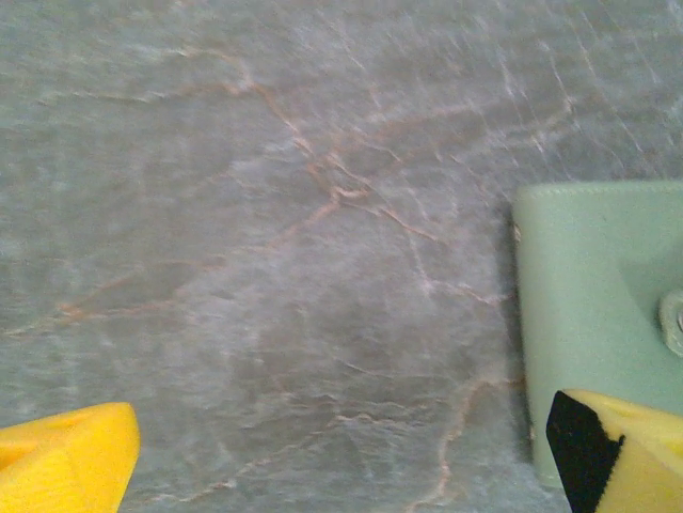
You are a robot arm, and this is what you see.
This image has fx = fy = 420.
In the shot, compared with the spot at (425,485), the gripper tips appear higher.
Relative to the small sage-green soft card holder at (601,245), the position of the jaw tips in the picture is lower.
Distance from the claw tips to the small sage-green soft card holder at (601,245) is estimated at 5.3 inches.
